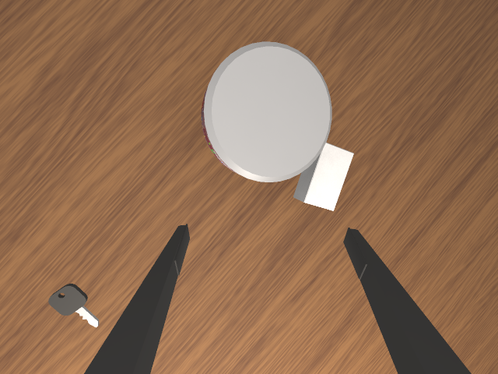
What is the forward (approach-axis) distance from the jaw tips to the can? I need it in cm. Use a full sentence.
The axial distance from the jaws to the can is 5.9 cm.
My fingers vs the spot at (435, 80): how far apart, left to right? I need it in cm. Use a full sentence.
For the fingers to line up with the spot at (435, 80), the hand should shift 15.7 cm to the right.
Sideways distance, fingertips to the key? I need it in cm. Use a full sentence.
The side offset from the fingertips to the key works out to 13.1 cm to the left.
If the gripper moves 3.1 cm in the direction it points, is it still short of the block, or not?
Yes
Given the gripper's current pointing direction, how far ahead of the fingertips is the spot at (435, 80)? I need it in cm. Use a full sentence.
The axial distance from the jaws to the spot at (435, 80) is 14.7 cm.
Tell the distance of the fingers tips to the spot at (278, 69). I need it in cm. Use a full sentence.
The gap between the jaw tips and the spot at (278, 69) is about 9.6 cm.
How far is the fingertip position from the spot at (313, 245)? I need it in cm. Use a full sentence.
The distance from the fingertips to the spot at (313, 245) is 10.7 cm.
